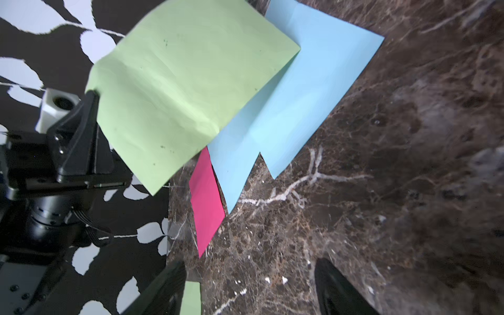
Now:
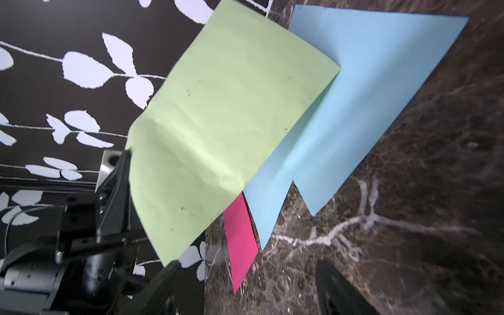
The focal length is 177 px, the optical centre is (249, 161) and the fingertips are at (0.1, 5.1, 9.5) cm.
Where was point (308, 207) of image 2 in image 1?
[270, 173]
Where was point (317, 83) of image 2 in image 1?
[281, 58]
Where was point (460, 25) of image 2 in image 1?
[379, 41]
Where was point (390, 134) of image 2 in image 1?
[333, 114]
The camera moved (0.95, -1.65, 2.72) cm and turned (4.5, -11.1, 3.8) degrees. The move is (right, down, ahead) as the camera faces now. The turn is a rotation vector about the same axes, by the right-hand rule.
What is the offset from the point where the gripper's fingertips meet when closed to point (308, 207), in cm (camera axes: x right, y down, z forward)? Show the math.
Same point in image 1: (270, 173)
Lens distortion: small, but non-square pixels can throw off triangulation
Depth by eye ~ 17.8 cm
Right of the camera ~ 6.0 cm
Down from the camera ~ 4.3 cm
From the fingertips = (right, down, depth) - fingertips = (6.0, 4.3, 17.8) - (0.1, 5.1, 9.5) = (5.9, -0.8, 8.3) cm
Would the fingertips close on that exact spot? no
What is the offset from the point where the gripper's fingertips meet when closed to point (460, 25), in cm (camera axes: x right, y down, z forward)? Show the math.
Same point in image 1: (379, 41)
Lens distortion: small
Without the rotation = (379, 41) rotated by (-4.5, 11.1, -3.8) degrees = (422, 31)
Disparity in x = 422 - 460 = -38 px
Pixels from centre = 422 - 249 = 173 px
Depth = (focal length * move right - pixels from centre * move ahead) / disparity = (177 * 0.95 - 173 * 2.72) / (-38) = (168.15 - 470.56) / (-38) = -302.41 / (-38) = 8.0 cm
Right of the camera ~ 9.5 cm
Down from the camera ~ -5.7 cm
From the fingertips = (right, down, depth) - fingertips = (9.5, -5.7, 8.0) - (0.1, 5.1, 9.5) = (9.4, -10.8, -1.5) cm
Would the fingertips close on that exact spot? no
